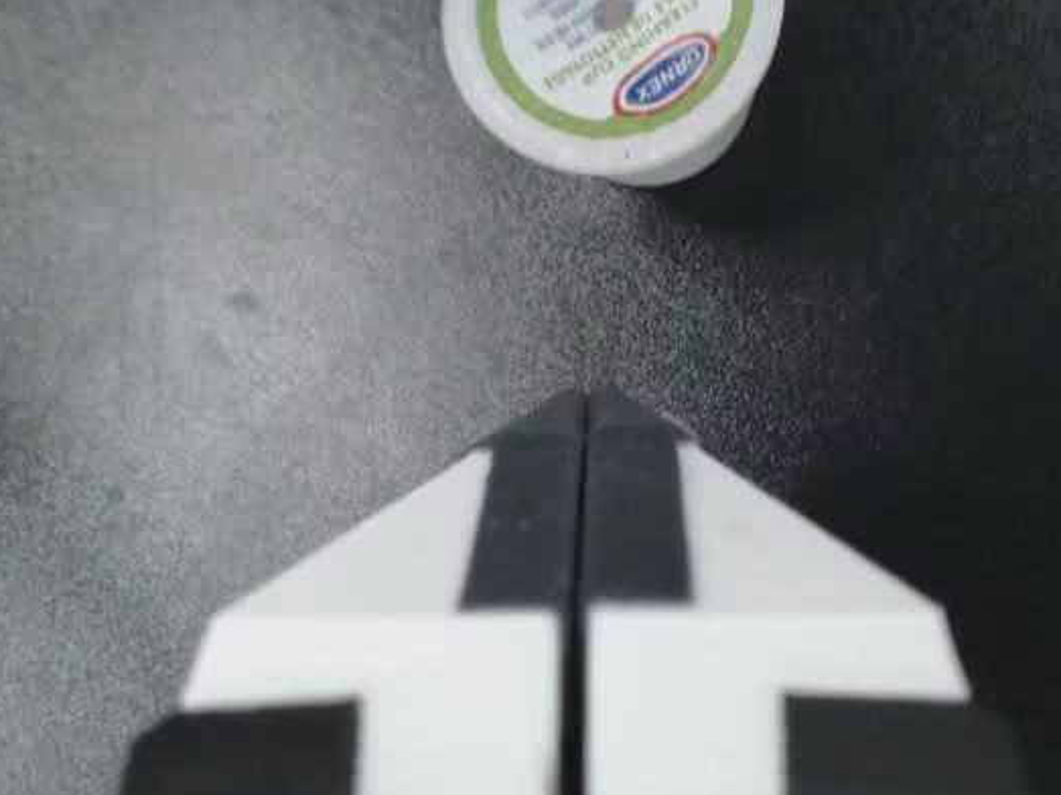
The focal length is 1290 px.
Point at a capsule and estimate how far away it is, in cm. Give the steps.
Pixel: (613, 35)
Edge pixels: (447, 58), (771, 58)
Apparent span = 771 - 447 = 324 px
True span ~ 5.0 cm
Distance = focal length * true span / apparent span = 1290 * 5.0 / 324 = 19.9 cm
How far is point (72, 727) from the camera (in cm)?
23.8
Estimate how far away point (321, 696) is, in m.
0.067
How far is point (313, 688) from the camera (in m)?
0.067
